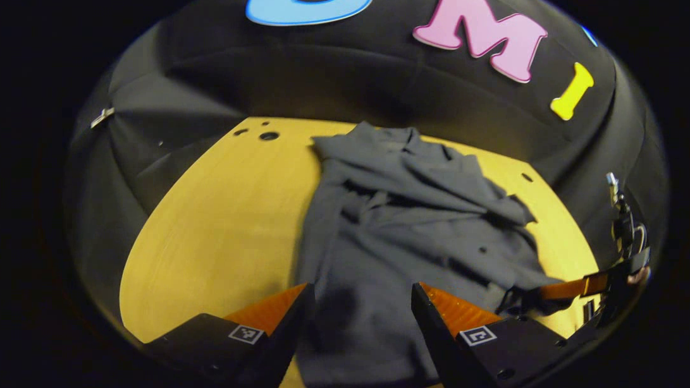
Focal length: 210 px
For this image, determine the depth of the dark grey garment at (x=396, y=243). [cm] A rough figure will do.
Roughly 25 cm.

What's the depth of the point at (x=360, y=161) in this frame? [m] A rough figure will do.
Roughly 0.32 m.

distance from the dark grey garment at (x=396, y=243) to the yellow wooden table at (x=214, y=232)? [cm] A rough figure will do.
Roughly 26 cm.

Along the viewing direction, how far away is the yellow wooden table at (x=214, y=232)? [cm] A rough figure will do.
Roughly 25 cm.

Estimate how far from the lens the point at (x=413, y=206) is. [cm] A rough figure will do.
Roughly 30 cm.

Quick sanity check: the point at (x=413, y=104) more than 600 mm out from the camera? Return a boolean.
False

